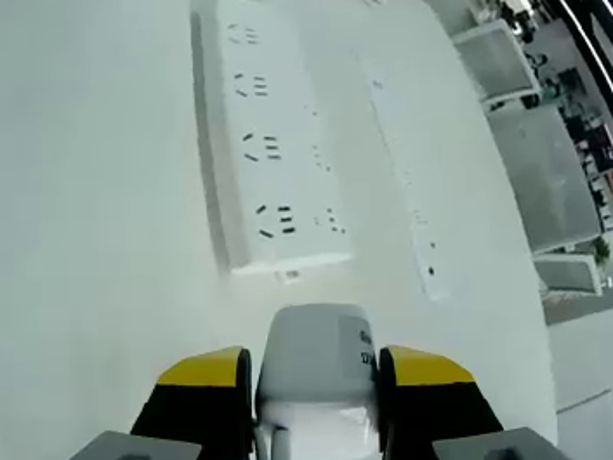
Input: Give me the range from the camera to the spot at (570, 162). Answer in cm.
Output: About 83.7 cm
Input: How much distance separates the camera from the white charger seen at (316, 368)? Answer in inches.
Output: About 4.0 in
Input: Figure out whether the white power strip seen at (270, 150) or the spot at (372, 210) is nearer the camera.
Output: The white power strip seen at (270, 150)
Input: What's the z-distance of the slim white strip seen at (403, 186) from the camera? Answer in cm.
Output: About 38.5 cm
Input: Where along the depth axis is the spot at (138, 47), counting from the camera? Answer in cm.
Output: About 20.0 cm
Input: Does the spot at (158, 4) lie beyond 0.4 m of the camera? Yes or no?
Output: No
